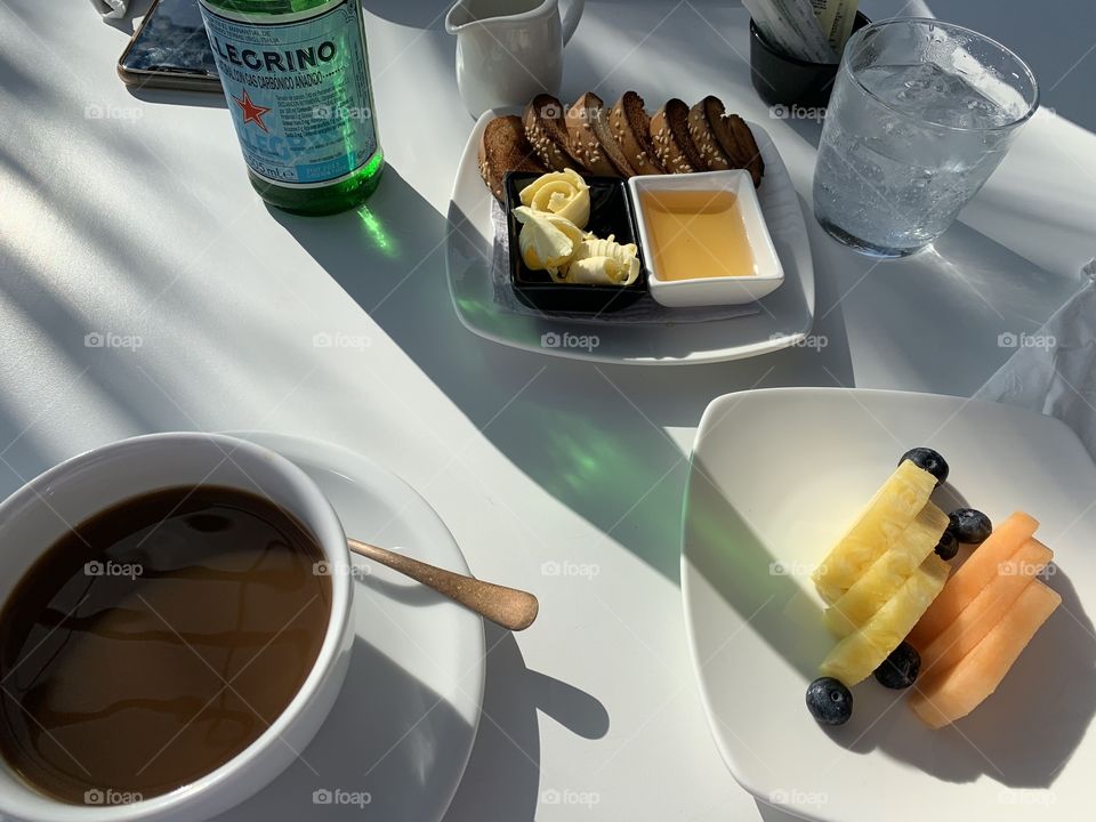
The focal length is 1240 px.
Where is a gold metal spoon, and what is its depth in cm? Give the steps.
Pixel: (460, 588)
Opposite edges: (346, 542), (536, 618)
Apparent size = √((536 - 346)² + (618 - 542)²) = 205 px
True size ≈ 7.2 cm
Distance from the camera = focal length × true size / apparent size = 1240 × 7.2 / 205 = 43.6 cm
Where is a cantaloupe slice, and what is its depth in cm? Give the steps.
Pixel: (984, 661)
Opposite edges: (924, 722), (1055, 591)
Apparent size = √((1055 - 924)² + (722 - 591)²) = 185 px
True size ≈ 6.6 cm
Distance from the camera = focal length × true size / apparent size = 1240 × 6.6 / 185 = 44.2 cm
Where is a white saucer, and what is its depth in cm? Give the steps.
Pixel: (630, 339)
Opposite edges: (449, 271), (812, 295)
Apparent size = √((812 - 449)² + (295 - 271)²) = 364 px
True size ≈ 16.1 cm
Distance from the camera = focal length × true size / apparent size = 1240 × 16.1 / 364 = 54.8 cm
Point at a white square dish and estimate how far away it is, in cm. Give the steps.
Pixel: (710, 284)
Opposite edges: (650, 175), (759, 298)
Apparent size = √((759 - 650)² + (298 - 175)²) = 164 px
True size ≈ 7.4 cm
Distance from the camera = focal length × true size / apparent size = 1240 × 7.4 / 164 = 56.0 cm
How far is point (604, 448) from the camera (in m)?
0.526
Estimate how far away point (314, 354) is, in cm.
55.1
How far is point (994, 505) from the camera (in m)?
0.499
